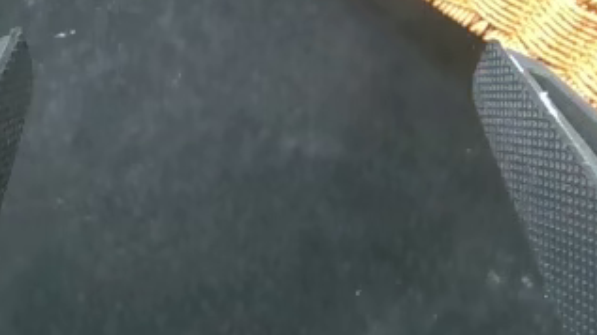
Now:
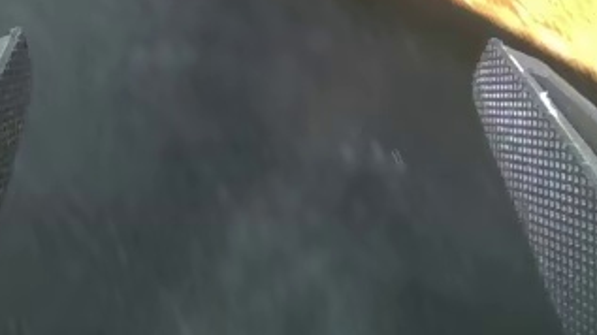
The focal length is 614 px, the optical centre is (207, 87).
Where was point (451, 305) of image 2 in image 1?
out of view
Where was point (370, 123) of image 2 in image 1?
[517, 248]
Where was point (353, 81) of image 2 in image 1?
[502, 201]
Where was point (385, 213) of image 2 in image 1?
out of view
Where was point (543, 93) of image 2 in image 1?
on the gripper
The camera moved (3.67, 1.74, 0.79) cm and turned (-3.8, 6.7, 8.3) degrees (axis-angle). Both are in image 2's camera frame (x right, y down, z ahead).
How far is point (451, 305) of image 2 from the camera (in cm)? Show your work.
Same point in image 1: out of view, so can't triangulate
Depth ≈ 23.5 cm
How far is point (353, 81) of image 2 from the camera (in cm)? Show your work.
Same point in image 1: (502, 201)
Lens distortion: small
With the camera's turn undone = (502, 201) rotated by (3.8, -6.7, -8.3) degrees = (426, 119)
Disparity in x = 426 − 353 = 73 px
Pixels from centre = 426 − 207 = 219 px
Depth = (focal length × move right − pixels from centre × move ahead) / disparity = (614 × 3.67 − 219 × 0.79) / 73 = (2253.38 − 173.01) / 73 = 2080.37 / 73 = 28.5 cm
